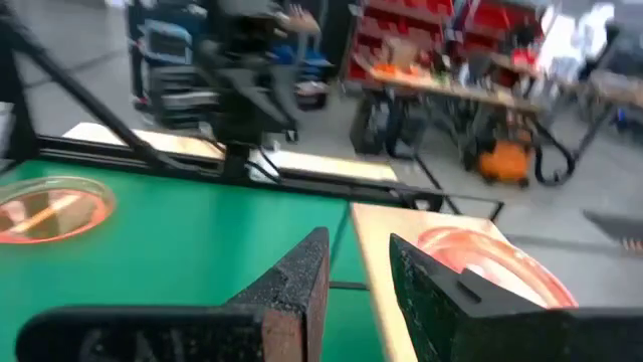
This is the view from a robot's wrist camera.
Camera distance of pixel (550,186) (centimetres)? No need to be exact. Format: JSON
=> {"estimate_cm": 320}
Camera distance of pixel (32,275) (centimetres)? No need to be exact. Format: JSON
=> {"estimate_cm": 38}
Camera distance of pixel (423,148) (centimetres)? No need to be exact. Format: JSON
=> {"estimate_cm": 336}
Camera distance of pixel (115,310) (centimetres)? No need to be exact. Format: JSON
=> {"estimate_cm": 4}
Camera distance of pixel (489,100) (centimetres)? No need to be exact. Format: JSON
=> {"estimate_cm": 287}
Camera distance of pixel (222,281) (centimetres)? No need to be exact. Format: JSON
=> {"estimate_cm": 44}
